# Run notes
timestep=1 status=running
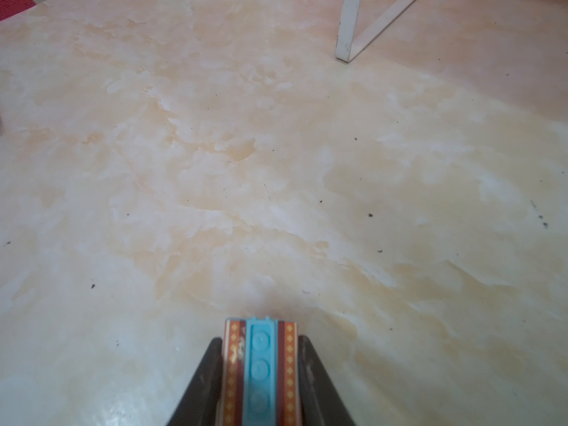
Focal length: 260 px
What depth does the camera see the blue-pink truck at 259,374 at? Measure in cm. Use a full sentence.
The distance between the lens and the blue-pink truck at 259,374 is 7.8 centimetres.
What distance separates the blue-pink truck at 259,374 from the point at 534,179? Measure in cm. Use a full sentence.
The direct distance between the blue-pink truck at 259,374 and the point at 534,179 works out to 16.9 centimetres.
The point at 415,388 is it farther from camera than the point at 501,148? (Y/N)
N
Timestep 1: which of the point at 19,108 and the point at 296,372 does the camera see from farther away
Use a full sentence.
Between the point at 296,372 and the point at 19,108, the one that lies farther from the camera is the point at 19,108.
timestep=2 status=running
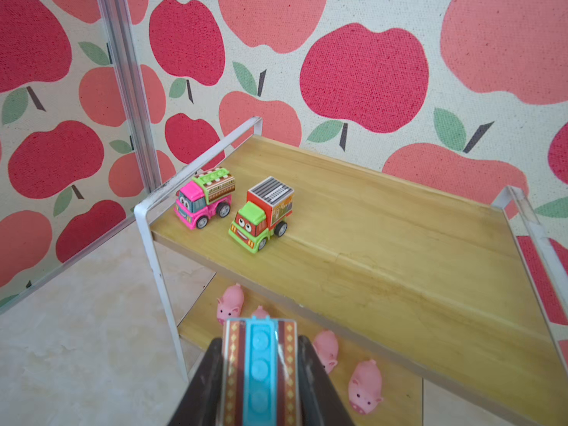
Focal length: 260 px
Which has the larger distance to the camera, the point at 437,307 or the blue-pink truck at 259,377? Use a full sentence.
Comparing the blue-pink truck at 259,377 and the point at 437,307, the more distant object is the point at 437,307.
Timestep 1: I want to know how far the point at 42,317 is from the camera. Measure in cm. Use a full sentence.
The distance between the lens and the point at 42,317 is 11.8 centimetres.
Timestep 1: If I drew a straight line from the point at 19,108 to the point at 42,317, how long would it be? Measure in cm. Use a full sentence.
The Euclidean distance from the point at 19,108 to the point at 42,317 measures 18.5 centimetres.
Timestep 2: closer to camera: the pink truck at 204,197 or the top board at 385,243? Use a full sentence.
In the depth comparison of the pink truck at 204,197 and the top board at 385,243, the closer one is the pink truck.
